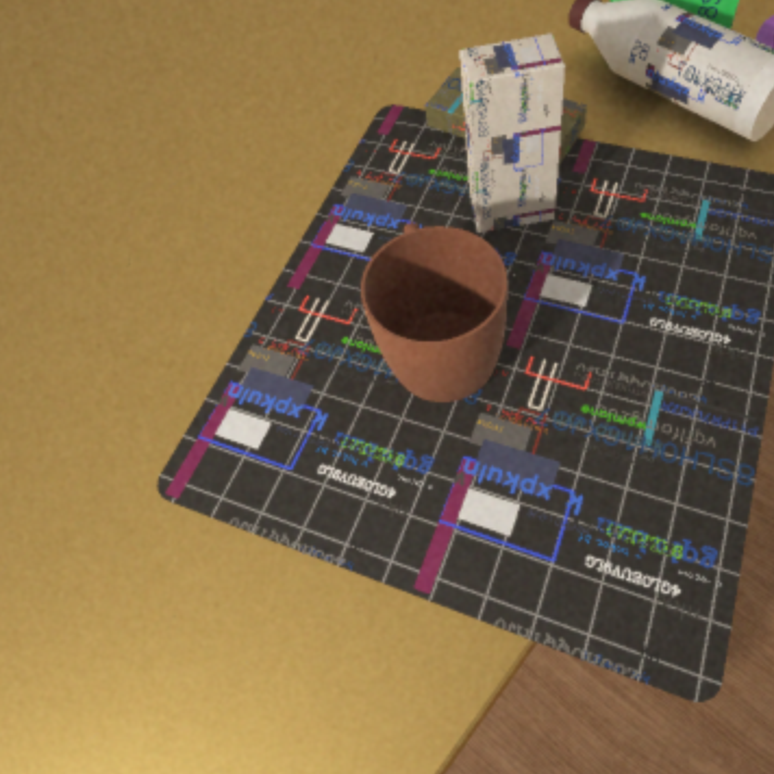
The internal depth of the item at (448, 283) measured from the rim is 79 mm.
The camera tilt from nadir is 30°.
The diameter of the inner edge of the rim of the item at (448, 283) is 81 mm.
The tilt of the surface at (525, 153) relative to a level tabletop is 90°.
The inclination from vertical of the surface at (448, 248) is 1°.
